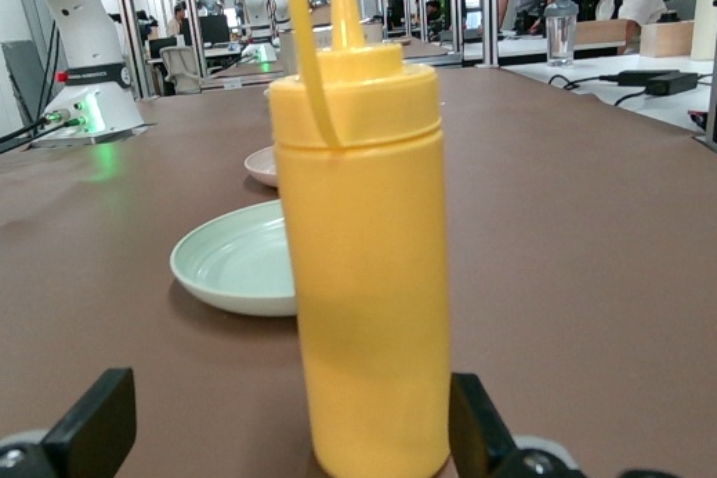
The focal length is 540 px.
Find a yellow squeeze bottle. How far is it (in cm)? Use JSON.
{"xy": [358, 134], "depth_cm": 16.4}
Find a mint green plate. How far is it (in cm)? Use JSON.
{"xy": [232, 263], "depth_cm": 43.1}
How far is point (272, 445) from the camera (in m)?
0.246
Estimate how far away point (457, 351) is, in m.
0.299
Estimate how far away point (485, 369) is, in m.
0.281
